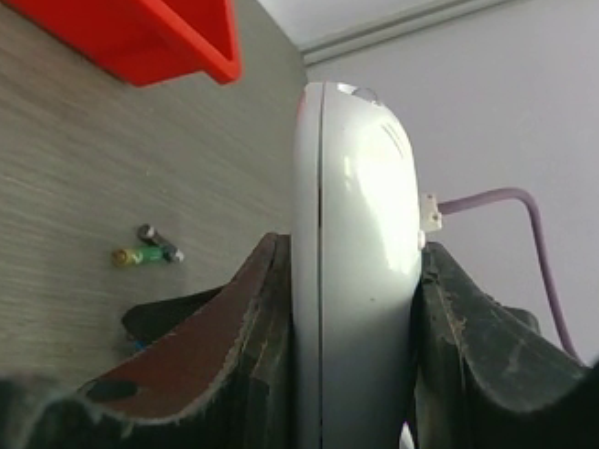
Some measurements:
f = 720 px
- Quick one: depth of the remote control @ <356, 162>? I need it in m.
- approximately 0.099 m
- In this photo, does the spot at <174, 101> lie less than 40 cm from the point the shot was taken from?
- no
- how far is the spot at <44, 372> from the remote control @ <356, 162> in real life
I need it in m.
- approximately 0.314 m
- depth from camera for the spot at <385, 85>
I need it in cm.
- approximately 100.2 cm
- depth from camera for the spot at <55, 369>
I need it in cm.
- approximately 38.2 cm
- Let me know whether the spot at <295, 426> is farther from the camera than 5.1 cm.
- yes
